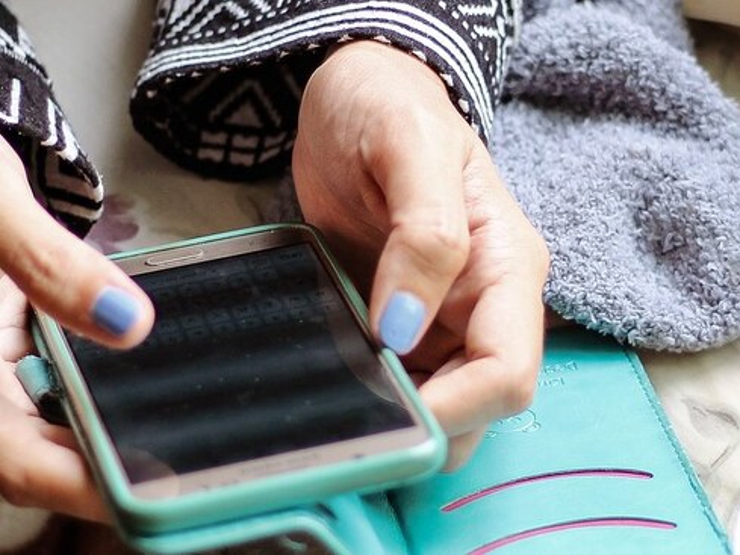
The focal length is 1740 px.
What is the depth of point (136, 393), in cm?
41.3
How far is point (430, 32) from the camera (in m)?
0.474
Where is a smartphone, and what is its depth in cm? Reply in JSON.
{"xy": [242, 386], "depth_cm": 41.3}
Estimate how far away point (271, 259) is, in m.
0.448
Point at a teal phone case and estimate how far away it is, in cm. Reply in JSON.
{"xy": [253, 492], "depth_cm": 37.7}
